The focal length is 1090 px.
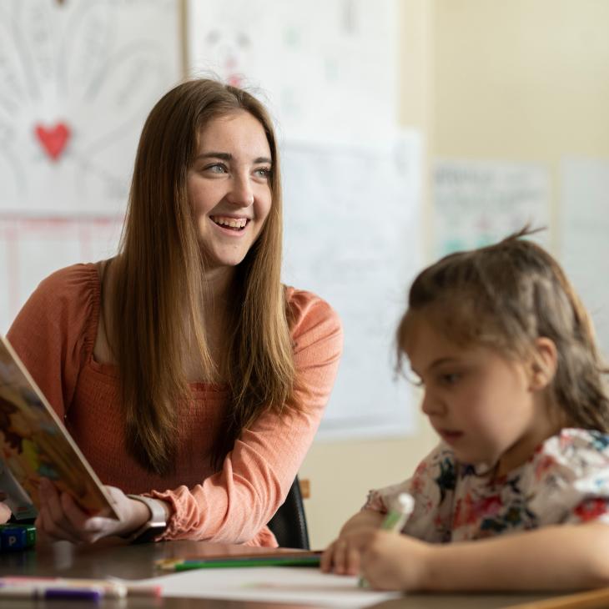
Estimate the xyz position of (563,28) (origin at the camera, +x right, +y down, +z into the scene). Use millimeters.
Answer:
(1049, -1117, 4430)

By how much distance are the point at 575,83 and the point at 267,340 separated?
10.2ft

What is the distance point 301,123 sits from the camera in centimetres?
343

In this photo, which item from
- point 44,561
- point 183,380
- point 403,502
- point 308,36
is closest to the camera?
point 403,502

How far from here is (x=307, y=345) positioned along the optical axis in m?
1.85

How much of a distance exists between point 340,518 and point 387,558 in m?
2.56

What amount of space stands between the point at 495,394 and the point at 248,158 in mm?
834

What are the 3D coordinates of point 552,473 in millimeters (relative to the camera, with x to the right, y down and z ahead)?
(249, 170, 1098)

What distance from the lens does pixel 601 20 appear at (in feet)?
14.8

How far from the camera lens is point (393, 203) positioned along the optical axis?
3686 millimetres

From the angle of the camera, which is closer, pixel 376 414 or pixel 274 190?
pixel 274 190

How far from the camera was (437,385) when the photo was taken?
1.14 m

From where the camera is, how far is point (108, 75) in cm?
298

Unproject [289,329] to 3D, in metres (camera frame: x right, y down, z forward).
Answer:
(-0.02, 0.04, 1.86)

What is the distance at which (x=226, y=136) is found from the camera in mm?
1814

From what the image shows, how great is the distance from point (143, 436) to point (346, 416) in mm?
1899

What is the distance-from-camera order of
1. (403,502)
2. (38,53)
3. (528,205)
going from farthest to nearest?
(528,205), (38,53), (403,502)

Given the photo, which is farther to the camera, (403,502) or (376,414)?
(376,414)

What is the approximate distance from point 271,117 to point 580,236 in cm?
287

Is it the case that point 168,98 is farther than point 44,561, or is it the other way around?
point 168,98

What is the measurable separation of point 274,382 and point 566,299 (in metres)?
0.68

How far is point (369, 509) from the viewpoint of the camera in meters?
1.32

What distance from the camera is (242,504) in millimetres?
1570
